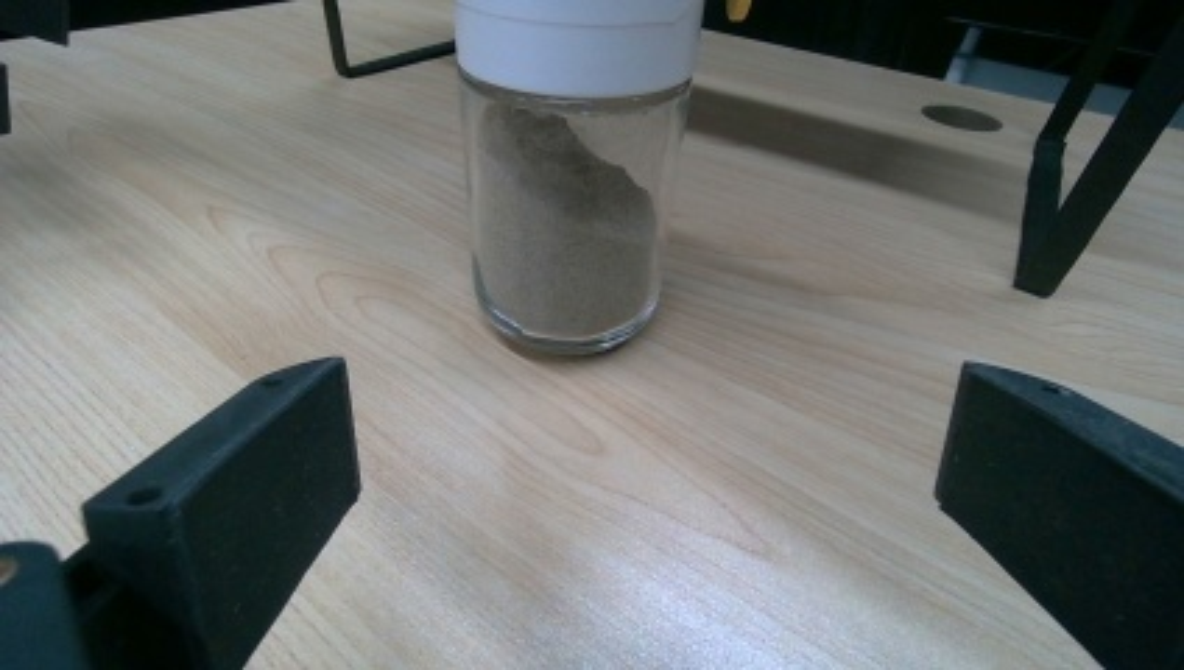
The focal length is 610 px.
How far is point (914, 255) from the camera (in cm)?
23.7
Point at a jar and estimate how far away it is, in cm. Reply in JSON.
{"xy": [573, 65], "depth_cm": 12.3}
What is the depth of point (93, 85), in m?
0.318
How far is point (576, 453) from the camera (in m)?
0.150
